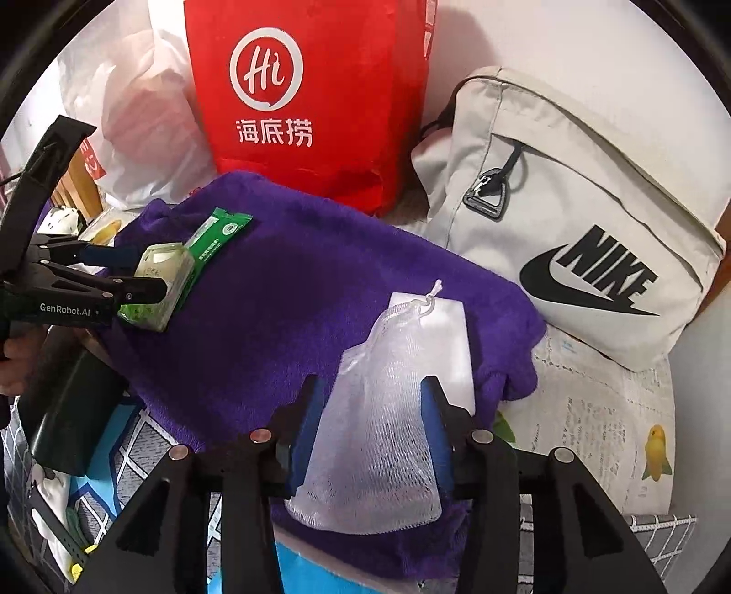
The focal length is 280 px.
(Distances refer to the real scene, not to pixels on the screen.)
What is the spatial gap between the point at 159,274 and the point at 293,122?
17.2cm

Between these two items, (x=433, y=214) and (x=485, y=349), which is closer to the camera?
(x=485, y=349)

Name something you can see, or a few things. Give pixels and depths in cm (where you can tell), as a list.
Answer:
- white block (450, 347): 16.0 cm
- white mesh pouch (379, 411)
- red paper bag (311, 92): 17.1 cm
- purple towel (293, 293): 21.4 cm
- grey Nike bag (571, 220): 15.4 cm

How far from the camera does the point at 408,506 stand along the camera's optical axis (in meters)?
0.101

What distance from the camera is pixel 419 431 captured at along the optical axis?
0.124 meters

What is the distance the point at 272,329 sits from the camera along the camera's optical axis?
0.636ft

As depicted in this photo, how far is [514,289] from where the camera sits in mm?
189

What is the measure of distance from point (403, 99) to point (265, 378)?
0.780 ft

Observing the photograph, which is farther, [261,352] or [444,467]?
[261,352]

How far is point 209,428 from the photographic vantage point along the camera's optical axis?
148 mm

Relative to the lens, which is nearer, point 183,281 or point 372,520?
point 372,520

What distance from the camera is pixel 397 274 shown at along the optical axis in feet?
0.723

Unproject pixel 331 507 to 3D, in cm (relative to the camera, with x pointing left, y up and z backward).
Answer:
(1.8, -8.9, -10.4)

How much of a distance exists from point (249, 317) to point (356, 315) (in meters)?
0.081

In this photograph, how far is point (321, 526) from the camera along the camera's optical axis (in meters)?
0.098

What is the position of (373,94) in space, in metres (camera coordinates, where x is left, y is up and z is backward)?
(-0.001, 0.161, -0.164)

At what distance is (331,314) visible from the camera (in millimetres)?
204

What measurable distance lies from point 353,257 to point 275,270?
0.219ft
